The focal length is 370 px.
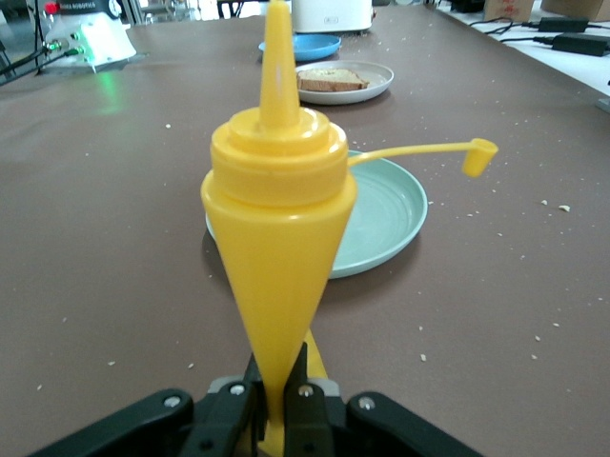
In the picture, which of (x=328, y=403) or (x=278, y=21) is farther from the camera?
(x=328, y=403)

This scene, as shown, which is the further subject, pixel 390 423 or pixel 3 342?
pixel 3 342

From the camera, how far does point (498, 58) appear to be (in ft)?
2.57

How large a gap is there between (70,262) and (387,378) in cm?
28.8

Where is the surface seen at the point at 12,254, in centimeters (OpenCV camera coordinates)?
(-27.5, 2.3, 34.1)

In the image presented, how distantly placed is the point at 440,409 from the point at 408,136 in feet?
1.22

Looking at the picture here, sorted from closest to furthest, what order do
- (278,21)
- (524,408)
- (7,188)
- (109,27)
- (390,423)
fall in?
(278,21) < (390,423) < (524,408) < (7,188) < (109,27)

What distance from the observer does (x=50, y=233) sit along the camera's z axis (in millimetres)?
364

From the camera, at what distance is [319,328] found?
0.25 m

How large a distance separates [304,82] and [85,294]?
1.484 feet

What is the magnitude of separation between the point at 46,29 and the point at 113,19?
0.18 m

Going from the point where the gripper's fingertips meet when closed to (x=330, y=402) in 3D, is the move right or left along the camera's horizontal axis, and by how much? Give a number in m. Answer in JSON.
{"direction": "right", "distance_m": 0.018}

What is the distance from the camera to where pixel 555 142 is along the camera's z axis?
46.0 cm

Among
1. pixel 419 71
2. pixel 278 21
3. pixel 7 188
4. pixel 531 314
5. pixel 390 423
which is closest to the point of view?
pixel 278 21

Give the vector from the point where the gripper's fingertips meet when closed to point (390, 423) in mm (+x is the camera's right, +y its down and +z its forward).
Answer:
(33, -7, -63)

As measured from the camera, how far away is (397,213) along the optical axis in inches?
13.27

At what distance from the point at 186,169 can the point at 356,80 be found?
334 mm

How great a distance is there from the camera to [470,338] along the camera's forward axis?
0.791ft

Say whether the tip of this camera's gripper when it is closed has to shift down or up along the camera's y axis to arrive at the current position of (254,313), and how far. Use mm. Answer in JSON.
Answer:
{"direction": "up", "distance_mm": 36}

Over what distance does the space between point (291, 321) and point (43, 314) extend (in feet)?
0.86

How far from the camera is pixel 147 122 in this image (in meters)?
0.60

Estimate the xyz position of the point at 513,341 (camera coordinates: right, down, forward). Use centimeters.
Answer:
(13.3, 7.2, 23.7)

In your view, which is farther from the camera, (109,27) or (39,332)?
(109,27)

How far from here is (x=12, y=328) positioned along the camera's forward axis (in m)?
0.27

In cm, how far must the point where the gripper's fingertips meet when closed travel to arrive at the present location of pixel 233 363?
8.6

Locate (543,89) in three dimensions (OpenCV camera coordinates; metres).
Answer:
(0.399, -0.238, 0.616)

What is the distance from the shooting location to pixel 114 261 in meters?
0.33
